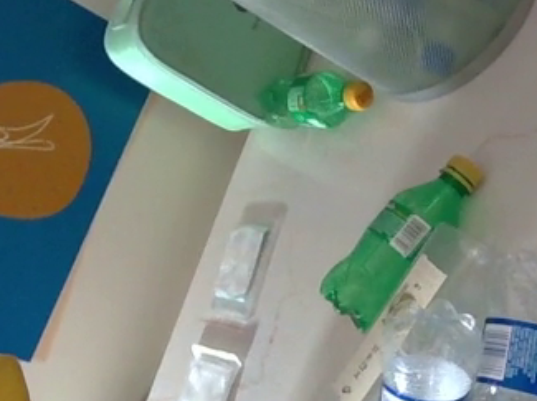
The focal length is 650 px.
**Moving sideways, through which edge could the green bottle at <364, 281> leave the frame after the shorter trip: right or left?
(a) left
(b) right**
b

**If we cropped this photo down to only its right half, would the green bottle at <364, 281> still be in it?
(a) yes
(b) no**
a

